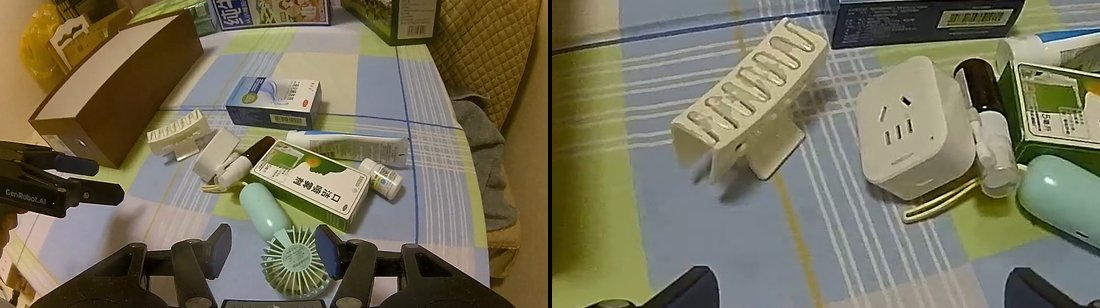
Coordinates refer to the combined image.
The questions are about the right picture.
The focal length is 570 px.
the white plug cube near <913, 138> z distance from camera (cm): 25.6
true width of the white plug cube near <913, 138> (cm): 5.4
